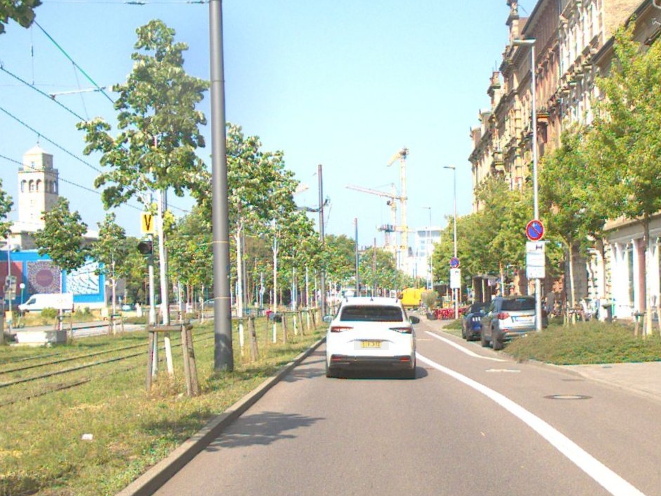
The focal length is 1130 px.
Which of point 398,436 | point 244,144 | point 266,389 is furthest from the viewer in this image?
point 244,144

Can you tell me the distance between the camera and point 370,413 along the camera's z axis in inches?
604

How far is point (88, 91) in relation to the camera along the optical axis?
76.1ft

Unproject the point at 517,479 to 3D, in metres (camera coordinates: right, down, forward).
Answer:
(1.60, 1.89, 9.52)

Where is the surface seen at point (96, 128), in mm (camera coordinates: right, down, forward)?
(-3629, -1764, 17840)

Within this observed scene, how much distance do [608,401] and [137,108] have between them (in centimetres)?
862

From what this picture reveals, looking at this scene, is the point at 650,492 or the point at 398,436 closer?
the point at 650,492

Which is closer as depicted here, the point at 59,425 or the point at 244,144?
the point at 59,425

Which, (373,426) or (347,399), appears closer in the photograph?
(373,426)

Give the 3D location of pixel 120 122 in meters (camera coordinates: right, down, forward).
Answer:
(-3.23, -1.84, 17.73)

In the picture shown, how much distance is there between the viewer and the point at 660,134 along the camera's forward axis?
25854mm

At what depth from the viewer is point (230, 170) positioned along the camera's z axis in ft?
91.0

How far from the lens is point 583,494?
8.81 meters

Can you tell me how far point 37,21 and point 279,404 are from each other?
9.51 m

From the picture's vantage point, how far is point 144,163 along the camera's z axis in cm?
1776

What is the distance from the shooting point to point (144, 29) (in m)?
18.2

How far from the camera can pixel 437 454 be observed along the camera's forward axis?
1116 centimetres

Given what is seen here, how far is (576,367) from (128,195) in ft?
36.5

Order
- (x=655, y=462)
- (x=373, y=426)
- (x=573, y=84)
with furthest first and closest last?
(x=573, y=84) → (x=373, y=426) → (x=655, y=462)

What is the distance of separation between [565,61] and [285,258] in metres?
26.2

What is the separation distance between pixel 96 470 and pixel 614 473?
4.51 meters

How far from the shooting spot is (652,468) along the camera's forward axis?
10.1 metres

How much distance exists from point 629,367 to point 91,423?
12815 mm
